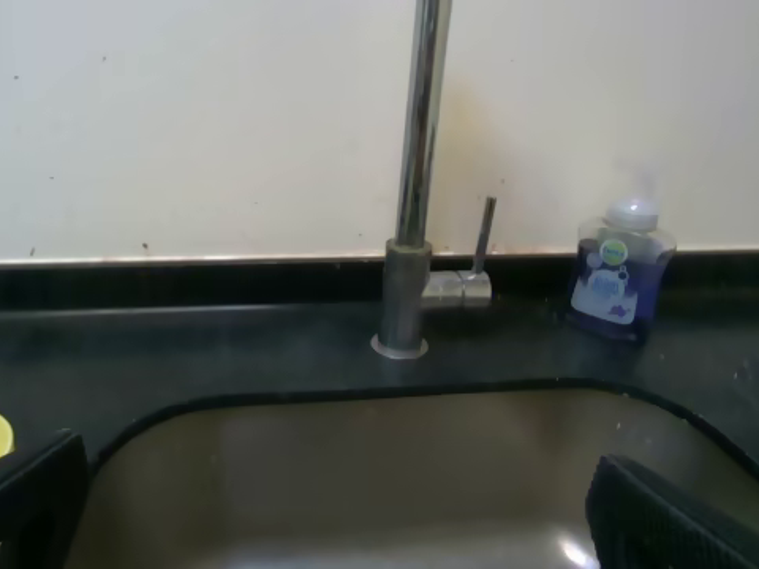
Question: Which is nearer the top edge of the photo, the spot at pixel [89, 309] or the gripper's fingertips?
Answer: The spot at pixel [89, 309].

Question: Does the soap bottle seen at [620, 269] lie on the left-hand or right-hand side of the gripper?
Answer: Right.

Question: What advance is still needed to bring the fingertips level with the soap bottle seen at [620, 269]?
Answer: Approx. 13.5 in.

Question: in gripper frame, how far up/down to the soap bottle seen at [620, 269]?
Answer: Down by 4.9 in.

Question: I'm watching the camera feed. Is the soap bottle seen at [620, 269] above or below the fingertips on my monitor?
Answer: Above.

